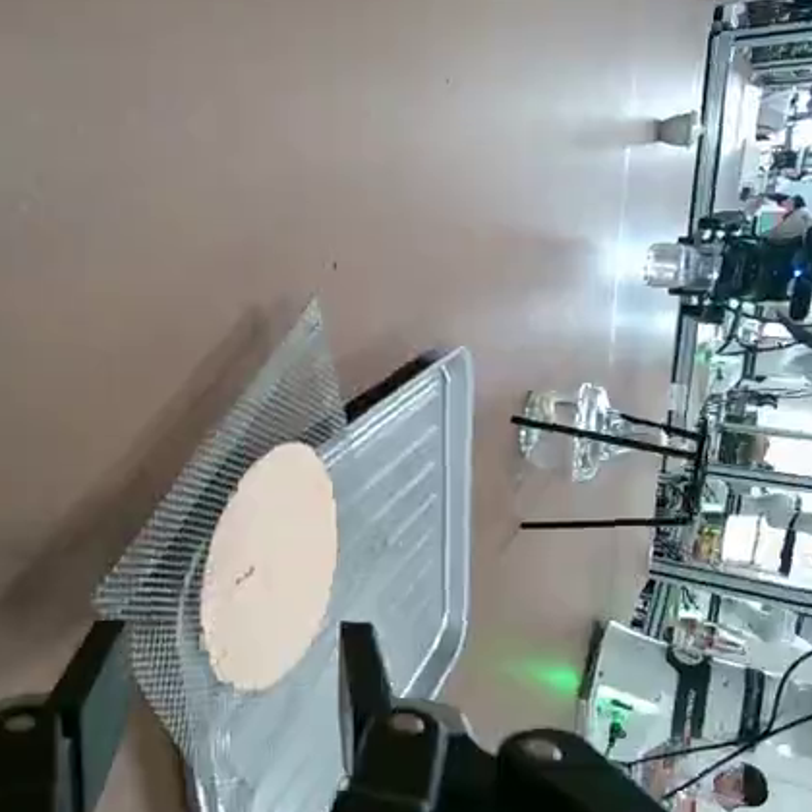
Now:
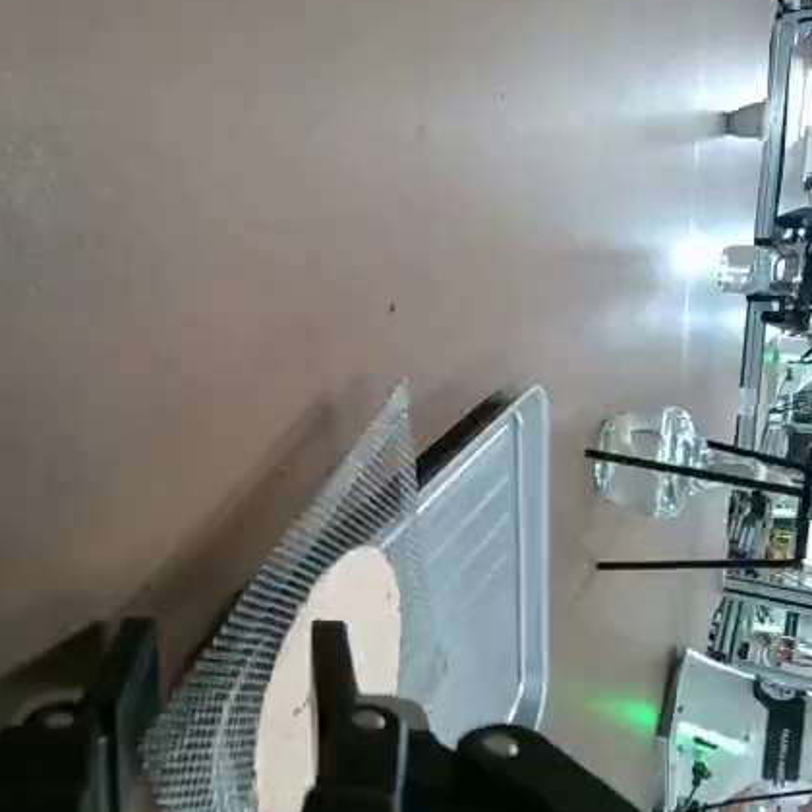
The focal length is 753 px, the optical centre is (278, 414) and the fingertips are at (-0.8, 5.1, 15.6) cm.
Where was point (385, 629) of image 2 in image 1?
[320, 520]
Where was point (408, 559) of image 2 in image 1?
[341, 481]
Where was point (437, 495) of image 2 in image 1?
[369, 431]
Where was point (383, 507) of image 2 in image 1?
[308, 407]
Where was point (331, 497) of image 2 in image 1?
[257, 394]
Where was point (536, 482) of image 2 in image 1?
[461, 435]
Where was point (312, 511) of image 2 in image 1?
[239, 405]
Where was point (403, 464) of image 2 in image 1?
[324, 371]
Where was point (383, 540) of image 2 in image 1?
[314, 446]
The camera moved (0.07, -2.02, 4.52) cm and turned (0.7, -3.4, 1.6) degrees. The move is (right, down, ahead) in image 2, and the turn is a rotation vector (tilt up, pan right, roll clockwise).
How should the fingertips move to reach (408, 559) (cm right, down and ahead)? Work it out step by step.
In image 1: (341, 481)
Lens distortion: small
With the camera's turn undone = (341, 481) rotated by (-0.7, 3.4, -1.6) degrees = (388, 488)
Parallax in y = 488 - 559 = -71 px
Pixels from centre = 488 - 414 = 74 px
Depth = (focal length * move down - pixels from centre * move ahead) / parallax = (753 * (-2.02) - 74 * 4.52) / (-71) = (-1521.06 - 334.48) / (-71) = -1855.54 / (-71) = 26.1 cm
Right of the camera = (x - centre x) * depth / focal length = (408 - 278) * 26.1 / 753 = 4.5 cm
Down from the camera = (y - centre y) * depth / focal length = (559 - 414) * 26.1 / 753 = 5.0 cm
Offset = (right, down, depth) - fingertips = (4.5, 5.0, 26.1) - (-0.8, 5.1, 15.6) = (5.3, -0.1, 10.5) cm
Between the fingers? no
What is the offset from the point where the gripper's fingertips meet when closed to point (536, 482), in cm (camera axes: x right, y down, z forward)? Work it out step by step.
In image 1: (461, 435)
Lens distortion: small
With the camera's turn undone = (461, 435) rotated by (-0.7, 3.4, -1.6) degrees = (510, 439)
Parallax in y = 439 - 482 = -43 px
Pixels from centre = 439 - 414 = 25 px
Depth = (focal length * move down - pixels from centre * move ahead) / parallax = (753 * (-2.02) - 25 * 4.52) / (-43) = (-1521.06 - 113) / (-43) = -1634.06 / (-43) = 38.0 cm
Right of the camera = (x - centre x) * depth / focal length = (536 - 278) * 38.0 / 753 = 13.0 cm
Down from the camera = (y - centre y) * depth / focal length = (482 - 414) * 38.0 / 753 = 3.4 cm
Offset = (right, down, depth) - fingertips = (13.0, 3.4, 38.0) - (-0.8, 5.1, 15.6) = (13.8, -1.7, 22.4) cm
Between the fingers? no
